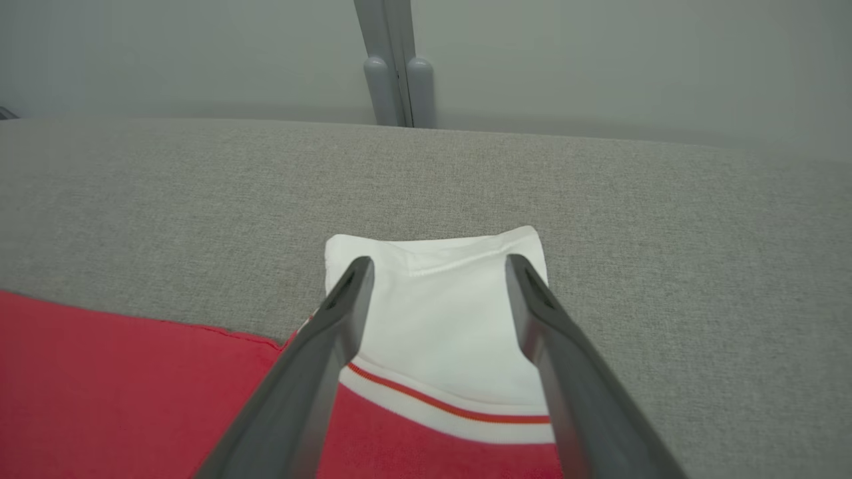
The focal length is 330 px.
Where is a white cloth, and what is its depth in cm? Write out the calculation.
Location: (442, 360)
Opposite edges: (434, 240), (442, 431)
Span in pixels = sqrt((442 - 434)**2 + (431 - 240)**2) = 191 px
Actual span ~ 10.4 cm
Depth = focal length * actual span / span in pixels = 330 * 10.4 / 191 = 18.0 cm
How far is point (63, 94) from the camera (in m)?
0.63
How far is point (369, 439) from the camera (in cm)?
15.8
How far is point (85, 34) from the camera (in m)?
0.50
